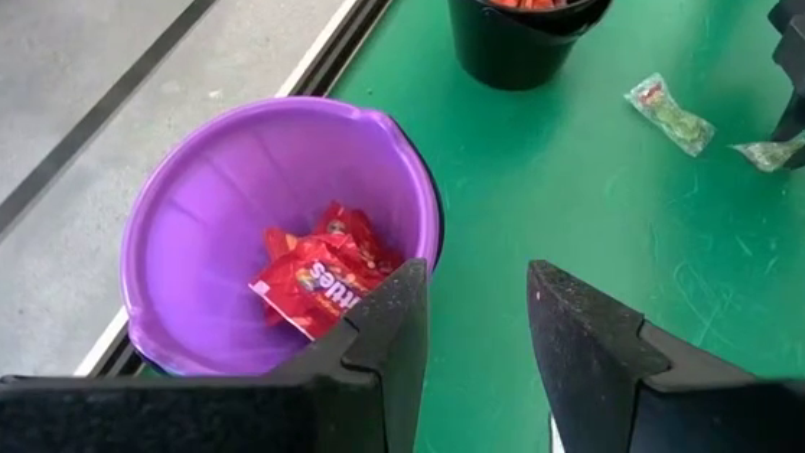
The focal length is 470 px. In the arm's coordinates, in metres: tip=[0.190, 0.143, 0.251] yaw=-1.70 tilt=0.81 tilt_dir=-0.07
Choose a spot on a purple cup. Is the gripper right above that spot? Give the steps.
Purple cup: pixel (293, 155)
Going straight down, the gripper lands at: (472, 381)
Gap right in the picture ≈ -0.117 m
Gap up in the picture ≈ 0.135 m
Picture right, in the arm's axes = (cos(yaw), sin(yaw)) = (cos(-1.70), sin(-1.70)) = (-0.129, -0.992)
Picture up, in the arm's axes = (-sin(yaw), cos(yaw)) = (0.992, -0.129)
Move = gap right × picture right + gap up × picture up = -0.117 × (-0.129, -0.992) + 0.135 × (0.992, -0.129) = (0.149, 0.099) m
New position = tip + move = (0.190, 0.143) + (0.149, 0.099) = (0.339, 0.242) m
Length of the move = √(0.149² + 0.099²) = 0.179 m
Lined up (within 0.02 m)? 0.179 ≥ 0.02, so no
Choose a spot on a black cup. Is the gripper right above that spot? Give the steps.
Black cup: pixel (514, 42)
Going straight down, the gripper lands at: (472, 381)
Gap right in the picture ≈ 0.039 m
Gap up in the picture ≈ 0.240 m
Picture right, in the arm's axes = (cos(yaw), sin(yaw)) = (cos(-1.70), sin(-1.70)) = (-0.129, -0.992)
Picture up, in the arm's axes = (-sin(yaw), cos(yaw)) = (0.992, -0.129)
Move = gap right × picture right + gap up × picture up = 0.039 × (-0.129, -0.992) + 0.240 × (0.992, -0.129) = (0.233, -0.070) m
New position = tip + move = (0.190, 0.143) + (0.233, -0.070) = (0.423, 0.073) m
Length of the move = √(0.233² + (-0.070)²) = 0.243 m
Lined up (within 0.02 m)? 0.243 ≥ 0.02, so no
